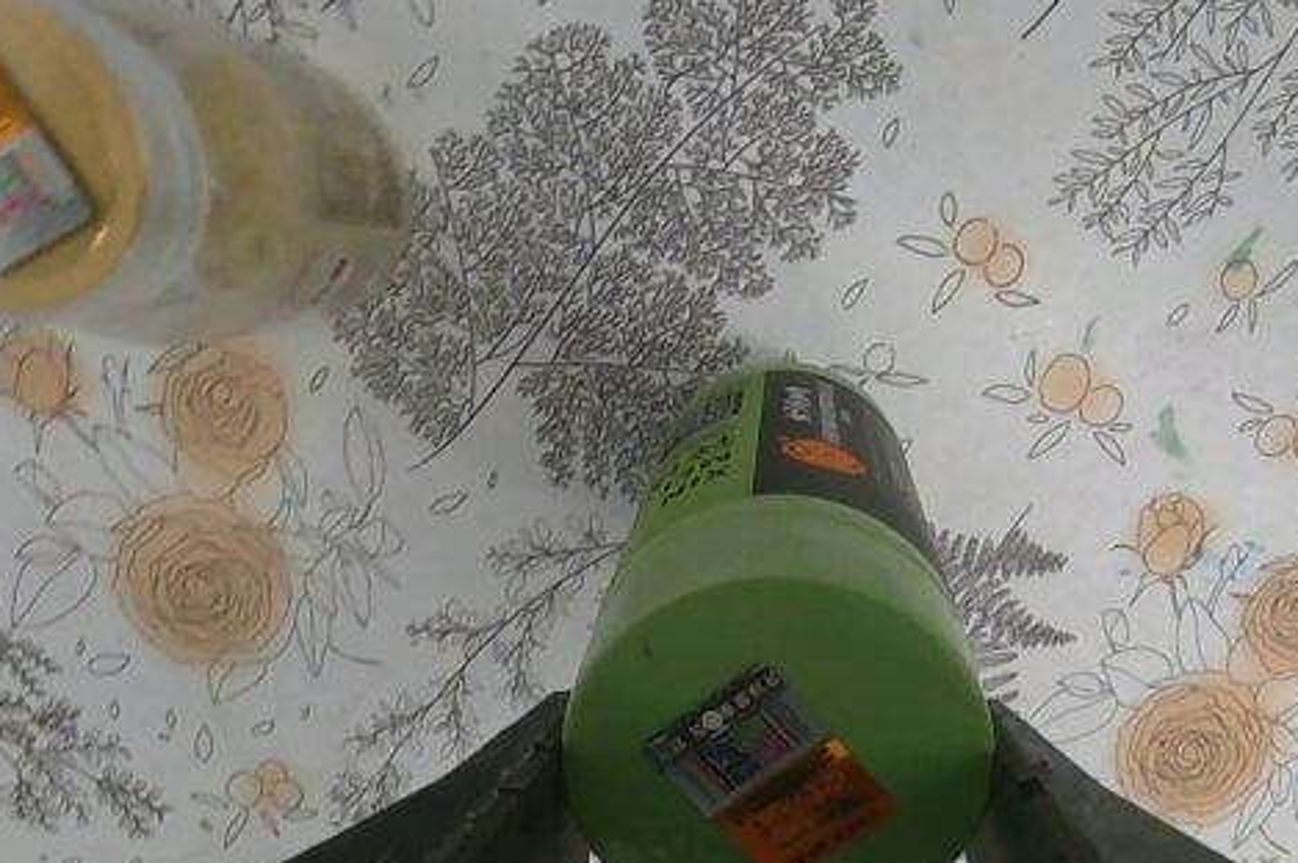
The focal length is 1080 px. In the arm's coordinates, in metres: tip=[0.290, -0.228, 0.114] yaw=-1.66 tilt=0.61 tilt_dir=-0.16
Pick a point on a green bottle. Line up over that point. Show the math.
Green bottle: at (773, 656)
Going straight down, the gripper lands at: (776, 722)
Offset right in the picture ≈ -0.002 m
Offset up in the picture ≈ 0.019 m
Picture right, in the arm's axes = (cos(yaw), sin(yaw)) = (cos(-1.66), sin(-1.66)) = (-0.089, -0.996)
Picture up, in the arm's axes = (-sin(yaw), cos(yaw)) = (0.996, -0.089)
Move = offset right × picture right + offset up × picture up = -0.002 × (-0.089, -0.996) + 0.019 × (0.996, -0.089) = (0.019, 0.000) m
Target = tip + move = (0.290, -0.228) + (0.019, 0.000) = (0.309, -0.228) m
Distance to move = √(0.019² + 0.000²) = 0.019 m
Lined up already (within 0.02 m)? 0.019 < 0.02, so yes
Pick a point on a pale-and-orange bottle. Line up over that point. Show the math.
Pale-and-orange bottle: at (109, 145)
Going straight down, the gripper lands at: (776, 722)
Offset right in the picture ≈ -0.081 m
Offset up in the picture ≈ 0.074 m
Picture right, in the arm's axes = (cos(yaw), sin(yaw)) = (cos(-1.66), sin(-1.66)) = (-0.089, -0.996)
Picture up, in the arm's axes = (-sin(yaw), cos(yaw)) = (0.996, -0.089)
Move = offset right × picture right + offset up × picture up = -0.081 × (-0.089, -0.996) + 0.074 × (0.996, -0.089) = (0.081, 0.074) m
Target = tip + move = (0.290, -0.228) + (0.081, 0.074) = (0.371, -0.154) m
Distance to move = √(0.081² + 0.074²) = 0.110 m
Lined up already (within 0.02 m)? 0.110 ≥ 0.02, so no
